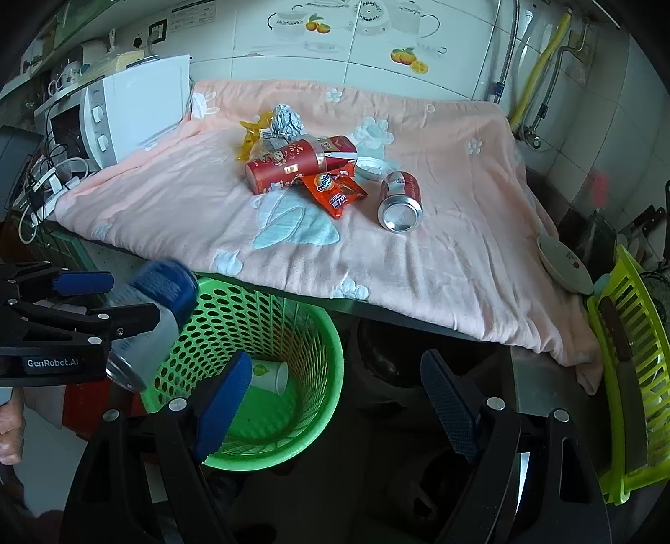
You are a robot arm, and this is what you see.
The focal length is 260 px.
Which is the more distant of the red canister at pixel column 289, row 168 and the crumpled foil ball at pixel column 287, row 121? Answer in a sentence. -> The crumpled foil ball is deeper.
Planning a pinch grasp on the red soda can at pixel column 400, row 201: how wide is it? Tell me briefly. -> roughly 6.0 centimeters
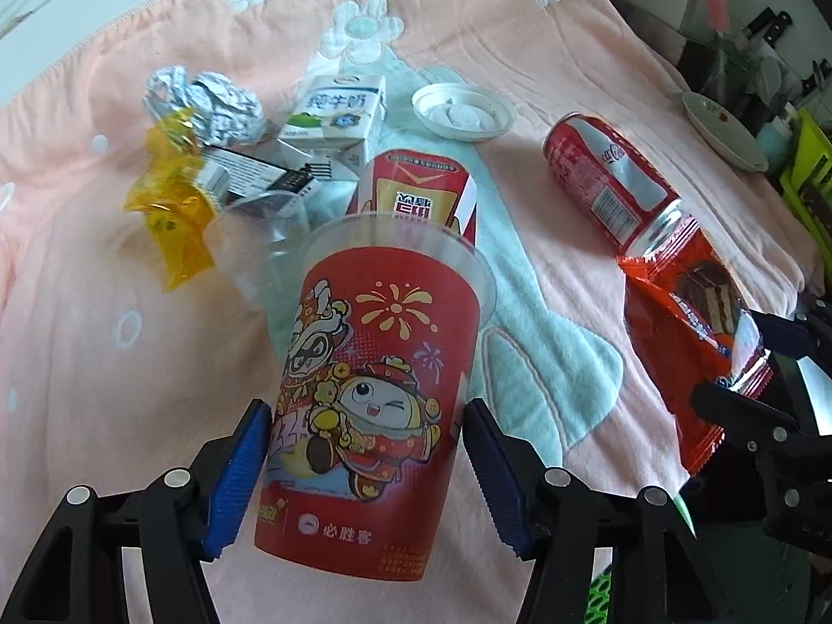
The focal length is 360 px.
Which is the more distant of the white lid at pixel column 463, row 111 and the foil ball at pixel column 206, row 102? Answer in a sentence. -> The white lid is deeper.
Planning a pinch grasp on the red printed paper cup at pixel column 377, row 374: how wide is it? Tell me briefly. -> roughly 5.9 centimeters
